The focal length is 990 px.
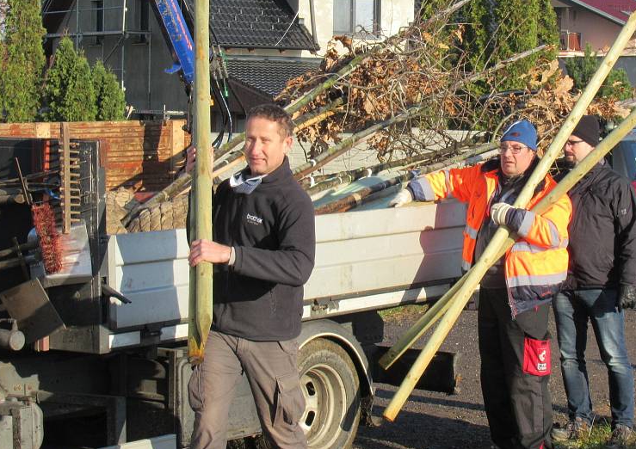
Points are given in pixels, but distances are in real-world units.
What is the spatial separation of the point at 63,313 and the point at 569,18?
51.8 meters

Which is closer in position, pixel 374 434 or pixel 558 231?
pixel 558 231

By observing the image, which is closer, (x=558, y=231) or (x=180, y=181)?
(x=558, y=231)

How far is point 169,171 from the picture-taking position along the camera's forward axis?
1780cm

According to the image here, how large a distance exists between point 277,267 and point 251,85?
68.6 feet

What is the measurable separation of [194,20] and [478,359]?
576 cm

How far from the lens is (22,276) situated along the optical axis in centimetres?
491

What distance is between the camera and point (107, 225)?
544cm

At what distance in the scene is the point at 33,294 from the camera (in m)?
4.70

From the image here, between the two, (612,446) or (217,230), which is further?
(612,446)

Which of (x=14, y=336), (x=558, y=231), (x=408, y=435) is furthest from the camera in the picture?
(x=408, y=435)

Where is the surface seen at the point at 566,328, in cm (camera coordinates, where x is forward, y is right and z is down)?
(654, 165, 69)

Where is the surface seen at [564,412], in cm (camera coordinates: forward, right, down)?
(742, 186, 142)

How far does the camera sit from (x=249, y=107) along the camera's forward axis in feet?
79.8

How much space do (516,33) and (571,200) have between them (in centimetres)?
2183

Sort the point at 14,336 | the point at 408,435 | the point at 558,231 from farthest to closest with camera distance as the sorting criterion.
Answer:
the point at 408,435, the point at 558,231, the point at 14,336

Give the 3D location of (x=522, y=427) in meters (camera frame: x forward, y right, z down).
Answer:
(5.69, 1.18, 1.17)

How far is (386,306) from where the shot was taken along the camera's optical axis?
19.9 ft

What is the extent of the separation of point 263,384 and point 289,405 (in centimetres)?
15

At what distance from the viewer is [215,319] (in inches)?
179

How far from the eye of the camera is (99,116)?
2237cm

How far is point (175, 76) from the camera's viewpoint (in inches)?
1108

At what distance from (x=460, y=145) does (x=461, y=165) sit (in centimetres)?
22
